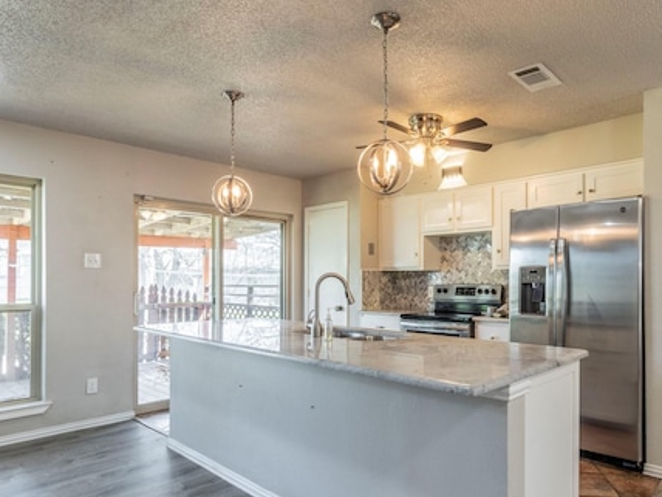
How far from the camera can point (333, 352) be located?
2035 mm

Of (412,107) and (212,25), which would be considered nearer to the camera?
(212,25)

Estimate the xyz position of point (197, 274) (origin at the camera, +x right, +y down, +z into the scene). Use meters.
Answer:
(-1.35, 0.28, 5.09)

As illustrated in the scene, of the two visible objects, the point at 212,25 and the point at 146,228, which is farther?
the point at 146,228

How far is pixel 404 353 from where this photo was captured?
6.56ft

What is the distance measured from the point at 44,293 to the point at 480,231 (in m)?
3.66

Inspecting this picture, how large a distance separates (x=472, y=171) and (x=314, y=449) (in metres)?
2.94

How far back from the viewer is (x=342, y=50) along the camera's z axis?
102 inches

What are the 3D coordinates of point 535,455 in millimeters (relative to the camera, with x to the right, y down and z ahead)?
(808, 817, 1772)

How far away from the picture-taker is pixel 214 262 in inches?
204

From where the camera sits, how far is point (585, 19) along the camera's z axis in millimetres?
2173

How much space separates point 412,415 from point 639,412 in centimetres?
185

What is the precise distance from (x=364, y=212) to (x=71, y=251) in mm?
2658

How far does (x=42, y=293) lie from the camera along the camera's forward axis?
4.08 metres

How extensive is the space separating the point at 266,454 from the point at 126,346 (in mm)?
2299

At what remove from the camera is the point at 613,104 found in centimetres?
314

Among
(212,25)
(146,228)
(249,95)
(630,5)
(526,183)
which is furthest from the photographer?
(146,228)

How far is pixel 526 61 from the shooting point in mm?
2610

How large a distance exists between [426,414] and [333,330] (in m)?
1.13

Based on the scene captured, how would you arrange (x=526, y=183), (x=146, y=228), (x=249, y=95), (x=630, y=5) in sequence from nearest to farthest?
(x=630, y=5), (x=249, y=95), (x=526, y=183), (x=146, y=228)

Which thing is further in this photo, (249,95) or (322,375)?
(249,95)

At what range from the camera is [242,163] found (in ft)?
16.8

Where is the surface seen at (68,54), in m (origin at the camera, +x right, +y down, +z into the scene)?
(-1.38, -1.02, 2.81)
